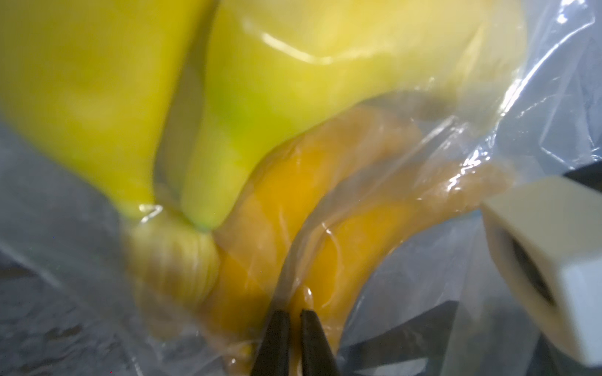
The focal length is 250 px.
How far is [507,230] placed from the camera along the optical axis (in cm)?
7.5

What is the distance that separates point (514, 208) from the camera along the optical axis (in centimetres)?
7.5

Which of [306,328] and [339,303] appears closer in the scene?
[306,328]

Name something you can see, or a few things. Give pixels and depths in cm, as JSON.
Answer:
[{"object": "banana", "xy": [331, 52], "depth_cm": 4.8}]

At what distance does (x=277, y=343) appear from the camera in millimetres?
76

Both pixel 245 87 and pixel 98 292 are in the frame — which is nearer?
pixel 245 87

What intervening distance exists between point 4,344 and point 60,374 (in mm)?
16

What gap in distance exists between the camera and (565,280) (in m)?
0.07

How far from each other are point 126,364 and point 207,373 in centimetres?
2.7

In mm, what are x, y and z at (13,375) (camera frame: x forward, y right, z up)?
(65, -76, -47)

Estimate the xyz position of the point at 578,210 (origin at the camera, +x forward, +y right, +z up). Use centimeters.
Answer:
(6.7, 7.3, -0.6)

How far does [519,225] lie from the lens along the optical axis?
7.1 cm

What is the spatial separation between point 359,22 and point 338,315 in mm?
97

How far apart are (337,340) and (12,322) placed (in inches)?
4.13

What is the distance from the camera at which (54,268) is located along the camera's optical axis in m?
0.07

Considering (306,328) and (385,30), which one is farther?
(306,328)

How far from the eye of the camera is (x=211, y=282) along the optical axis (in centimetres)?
8.7

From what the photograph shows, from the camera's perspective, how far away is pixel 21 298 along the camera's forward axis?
6.7 centimetres
